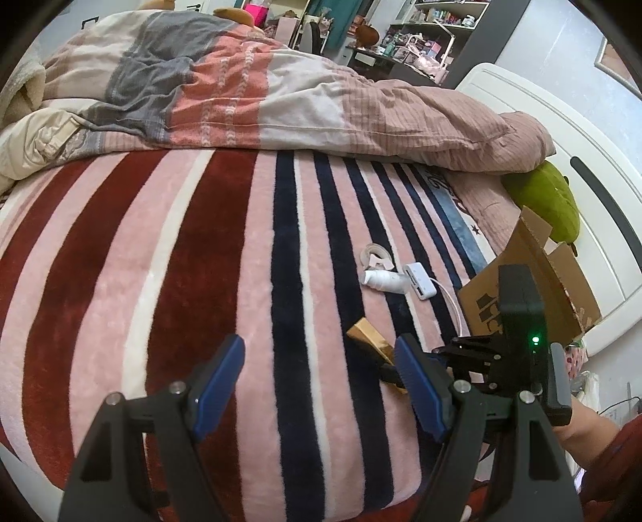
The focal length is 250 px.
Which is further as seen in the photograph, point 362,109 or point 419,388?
point 362,109

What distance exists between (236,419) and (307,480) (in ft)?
0.24

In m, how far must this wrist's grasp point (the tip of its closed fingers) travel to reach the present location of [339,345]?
0.10

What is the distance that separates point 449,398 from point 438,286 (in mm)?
289

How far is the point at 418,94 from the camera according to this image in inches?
17.04

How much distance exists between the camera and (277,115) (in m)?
0.34

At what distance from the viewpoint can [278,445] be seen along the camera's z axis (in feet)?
0.49

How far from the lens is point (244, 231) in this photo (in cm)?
26.1

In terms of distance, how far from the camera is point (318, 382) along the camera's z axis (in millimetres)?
194

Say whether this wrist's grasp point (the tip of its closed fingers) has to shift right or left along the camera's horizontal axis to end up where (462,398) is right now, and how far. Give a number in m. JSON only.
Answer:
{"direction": "right", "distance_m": 0.049}

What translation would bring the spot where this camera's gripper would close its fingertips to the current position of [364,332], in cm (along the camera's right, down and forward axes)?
(4.2, 2.2, 9.4)

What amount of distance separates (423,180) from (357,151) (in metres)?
0.23

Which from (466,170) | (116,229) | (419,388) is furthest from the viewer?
(466,170)

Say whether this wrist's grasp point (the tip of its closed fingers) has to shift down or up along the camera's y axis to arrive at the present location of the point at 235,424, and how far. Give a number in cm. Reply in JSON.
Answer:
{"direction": "down", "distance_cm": 7.8}

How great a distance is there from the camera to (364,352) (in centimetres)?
22.9

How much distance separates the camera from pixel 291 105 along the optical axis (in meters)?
0.34

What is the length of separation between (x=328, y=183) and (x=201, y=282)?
0.26 metres

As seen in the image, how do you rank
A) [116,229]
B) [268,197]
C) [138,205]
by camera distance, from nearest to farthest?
[116,229] < [138,205] < [268,197]

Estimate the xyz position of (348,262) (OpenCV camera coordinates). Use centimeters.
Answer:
(3.3, -1.1, 29.0)

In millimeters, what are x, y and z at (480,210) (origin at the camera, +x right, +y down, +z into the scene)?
(401, -154, 509)

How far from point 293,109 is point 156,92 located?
0.810 feet

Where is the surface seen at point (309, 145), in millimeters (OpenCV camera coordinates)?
(-18, -221, 390)

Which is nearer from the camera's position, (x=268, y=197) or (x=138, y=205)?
(x=138, y=205)

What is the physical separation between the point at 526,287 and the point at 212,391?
17.9cm

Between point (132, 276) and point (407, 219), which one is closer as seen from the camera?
point (132, 276)

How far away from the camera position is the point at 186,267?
20.9 centimetres

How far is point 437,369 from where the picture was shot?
0.09m
